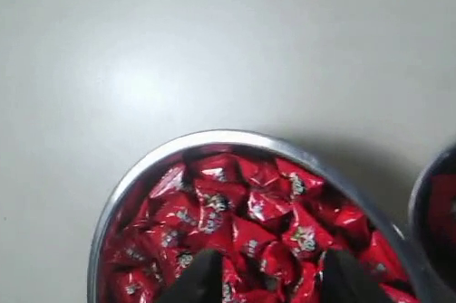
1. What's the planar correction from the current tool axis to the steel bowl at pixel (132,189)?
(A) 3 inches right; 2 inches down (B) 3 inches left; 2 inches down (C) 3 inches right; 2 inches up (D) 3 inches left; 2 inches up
(B)
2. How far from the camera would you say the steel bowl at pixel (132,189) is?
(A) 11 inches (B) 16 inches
(A)
